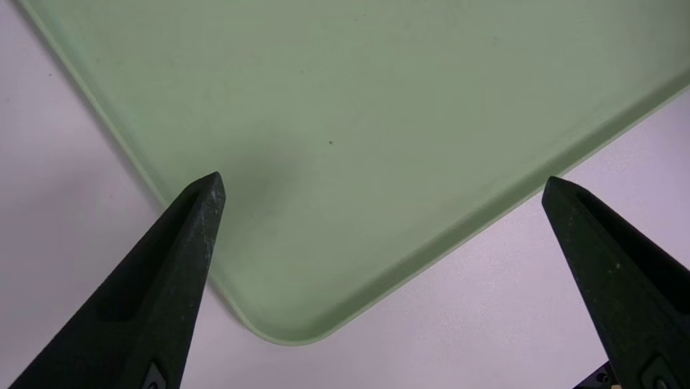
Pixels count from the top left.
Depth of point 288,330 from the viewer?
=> around 237 mm
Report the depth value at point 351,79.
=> around 235 mm
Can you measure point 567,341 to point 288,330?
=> around 187 mm
